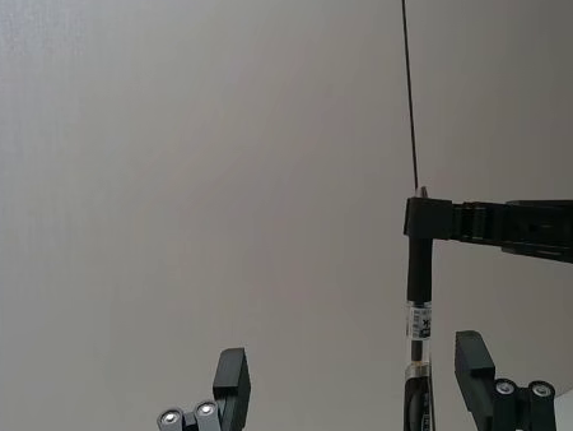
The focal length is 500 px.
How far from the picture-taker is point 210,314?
40.0cm

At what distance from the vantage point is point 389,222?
495 millimetres

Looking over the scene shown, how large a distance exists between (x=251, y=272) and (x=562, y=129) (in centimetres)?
49.6

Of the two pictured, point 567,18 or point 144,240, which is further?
point 567,18

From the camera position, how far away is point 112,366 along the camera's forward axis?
1.193 ft

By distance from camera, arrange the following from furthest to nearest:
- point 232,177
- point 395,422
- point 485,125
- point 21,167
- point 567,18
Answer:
point 567,18 → point 485,125 → point 395,422 → point 232,177 → point 21,167

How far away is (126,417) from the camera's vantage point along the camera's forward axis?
1.210ft

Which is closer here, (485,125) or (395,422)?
(395,422)

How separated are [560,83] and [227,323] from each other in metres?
0.555

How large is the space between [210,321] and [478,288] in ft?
1.071

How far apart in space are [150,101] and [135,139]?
3.1 cm

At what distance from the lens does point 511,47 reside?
0.591 meters

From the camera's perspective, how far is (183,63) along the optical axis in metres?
0.385

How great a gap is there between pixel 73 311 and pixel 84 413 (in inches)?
2.73

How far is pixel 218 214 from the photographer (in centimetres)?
40.2

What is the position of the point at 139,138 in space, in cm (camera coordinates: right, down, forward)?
(-10.5, -5.6, 37.0)

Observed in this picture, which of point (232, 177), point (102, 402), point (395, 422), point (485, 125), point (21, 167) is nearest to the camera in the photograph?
point (21, 167)

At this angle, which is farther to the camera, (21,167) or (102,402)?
(102,402)

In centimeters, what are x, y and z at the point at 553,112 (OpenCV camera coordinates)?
(35.9, -13.8, 63.9)

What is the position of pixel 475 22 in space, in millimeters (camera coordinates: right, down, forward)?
(219, -224, 555)

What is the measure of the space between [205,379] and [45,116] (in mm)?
222

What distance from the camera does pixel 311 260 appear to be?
448 mm

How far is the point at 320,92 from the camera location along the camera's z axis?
0.450m
